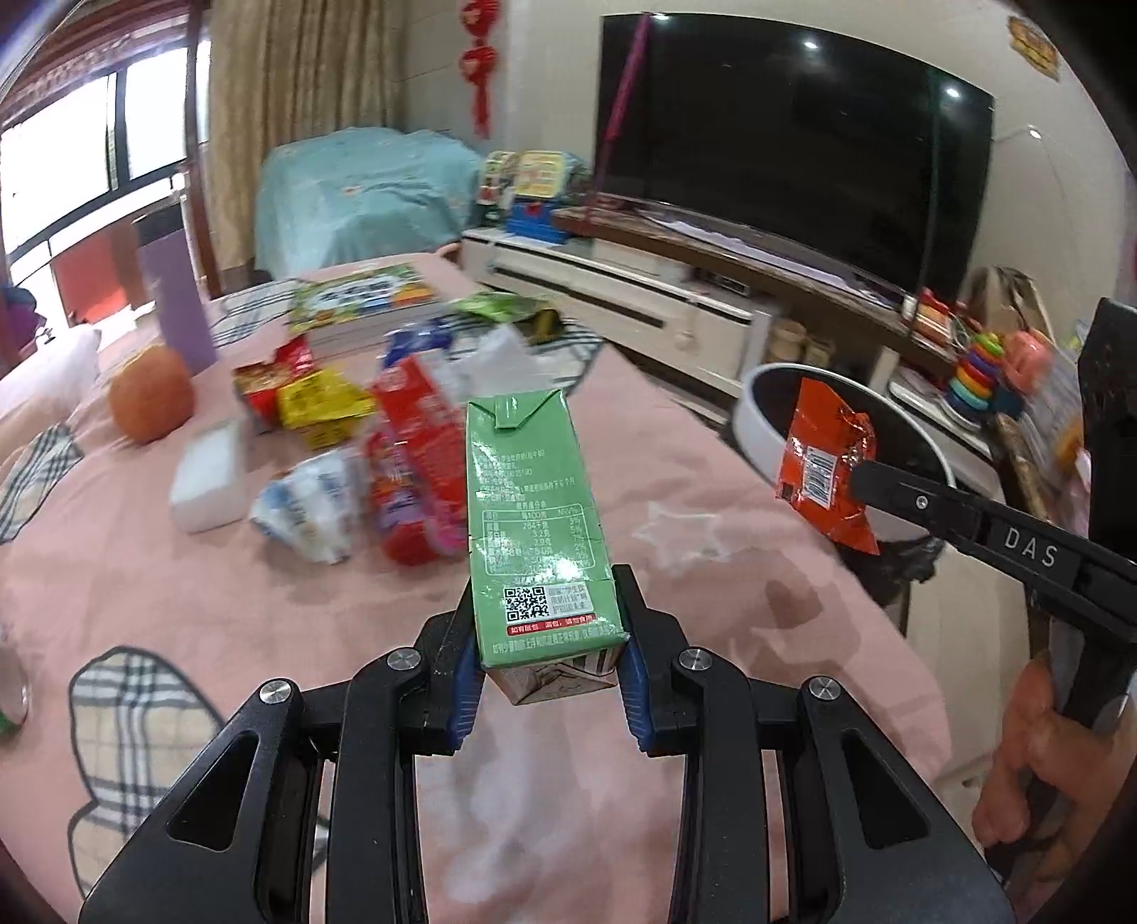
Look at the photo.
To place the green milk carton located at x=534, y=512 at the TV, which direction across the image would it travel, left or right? right
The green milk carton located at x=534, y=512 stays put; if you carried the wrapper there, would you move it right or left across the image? left
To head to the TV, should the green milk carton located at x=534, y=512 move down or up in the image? up
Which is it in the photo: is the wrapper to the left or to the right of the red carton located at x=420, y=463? right
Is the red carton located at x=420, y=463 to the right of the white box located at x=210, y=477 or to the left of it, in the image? right
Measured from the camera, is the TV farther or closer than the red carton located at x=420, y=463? farther
